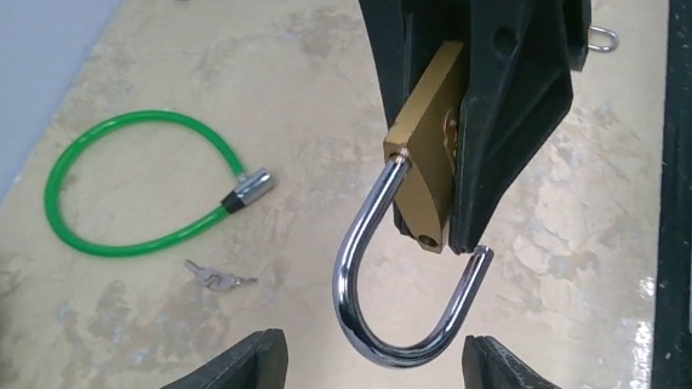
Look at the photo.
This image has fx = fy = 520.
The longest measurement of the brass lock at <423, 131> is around 63 mm.
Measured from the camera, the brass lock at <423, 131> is 174 mm away.
